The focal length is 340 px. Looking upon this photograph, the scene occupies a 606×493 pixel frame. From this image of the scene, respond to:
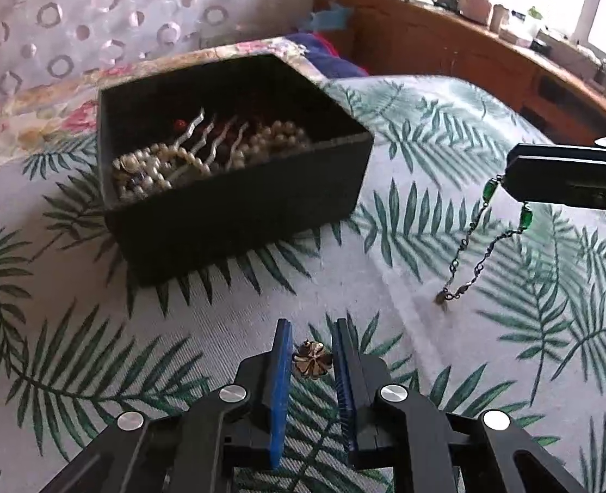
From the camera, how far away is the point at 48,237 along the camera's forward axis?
166mm

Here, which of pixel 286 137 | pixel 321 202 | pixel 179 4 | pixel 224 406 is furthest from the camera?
pixel 179 4

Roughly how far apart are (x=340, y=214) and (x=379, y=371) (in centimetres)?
11.3

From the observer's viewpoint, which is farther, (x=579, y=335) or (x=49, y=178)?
(x=49, y=178)

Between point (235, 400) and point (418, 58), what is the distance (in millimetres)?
1645

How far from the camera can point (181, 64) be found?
3.346 ft

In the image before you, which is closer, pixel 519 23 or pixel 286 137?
pixel 286 137

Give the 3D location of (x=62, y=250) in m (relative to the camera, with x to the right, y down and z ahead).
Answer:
(-0.142, 0.002, 0.161)

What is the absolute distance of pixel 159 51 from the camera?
1.55 metres

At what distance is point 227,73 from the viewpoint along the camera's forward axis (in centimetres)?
20.7

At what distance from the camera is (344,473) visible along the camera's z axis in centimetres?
10.9

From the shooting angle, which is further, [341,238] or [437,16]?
[437,16]

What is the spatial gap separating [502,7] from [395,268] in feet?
5.24

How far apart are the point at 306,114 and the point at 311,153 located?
0.07 metres

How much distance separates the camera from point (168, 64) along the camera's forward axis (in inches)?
40.06

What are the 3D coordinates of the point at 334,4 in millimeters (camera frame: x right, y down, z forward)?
(177, -1437, 1604)

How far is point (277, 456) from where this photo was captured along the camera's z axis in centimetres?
6.7

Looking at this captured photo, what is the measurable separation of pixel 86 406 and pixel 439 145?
0.30m

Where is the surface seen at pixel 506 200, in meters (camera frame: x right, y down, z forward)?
(0.157, -0.036, 0.222)

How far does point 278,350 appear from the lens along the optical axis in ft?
0.32

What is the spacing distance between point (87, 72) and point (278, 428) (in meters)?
2.05

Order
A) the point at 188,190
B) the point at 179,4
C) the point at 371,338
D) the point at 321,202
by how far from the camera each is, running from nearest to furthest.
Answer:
1. the point at 188,190
2. the point at 371,338
3. the point at 321,202
4. the point at 179,4

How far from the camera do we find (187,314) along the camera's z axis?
147 millimetres
